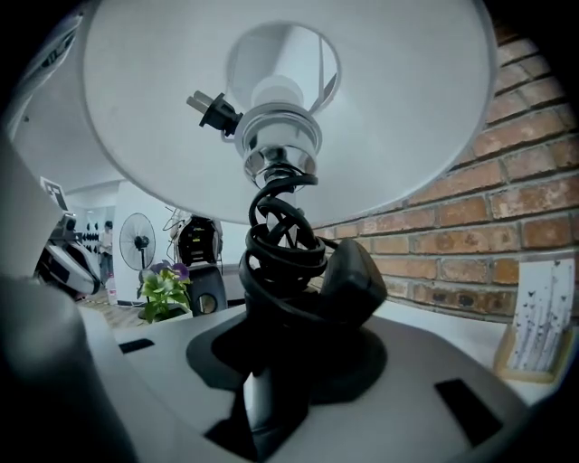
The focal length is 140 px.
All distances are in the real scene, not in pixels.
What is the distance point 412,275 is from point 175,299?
49.4 cm

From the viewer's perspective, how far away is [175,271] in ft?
0.616

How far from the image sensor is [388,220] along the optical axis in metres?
0.328

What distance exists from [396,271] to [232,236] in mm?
2002

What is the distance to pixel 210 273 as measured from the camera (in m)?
0.919

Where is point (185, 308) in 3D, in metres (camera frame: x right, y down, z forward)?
(-0.181, 0.133, 0.187)

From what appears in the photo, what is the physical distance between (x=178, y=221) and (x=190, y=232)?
122mm

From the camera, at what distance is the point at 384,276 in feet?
1.089

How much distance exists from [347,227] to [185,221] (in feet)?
3.346

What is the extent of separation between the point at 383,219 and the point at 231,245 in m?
1.951

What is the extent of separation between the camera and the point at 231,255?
6.227 ft

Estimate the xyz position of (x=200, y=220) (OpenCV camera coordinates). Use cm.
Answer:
(-65.0, -9.2, 89.4)

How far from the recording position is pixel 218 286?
0.969 metres

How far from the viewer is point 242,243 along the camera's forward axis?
1.995 metres

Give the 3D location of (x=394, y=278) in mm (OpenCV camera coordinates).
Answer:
(282, 124, 302)

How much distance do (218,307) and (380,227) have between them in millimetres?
1180

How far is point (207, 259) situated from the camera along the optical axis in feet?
3.125

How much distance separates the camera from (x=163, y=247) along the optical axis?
4.826ft
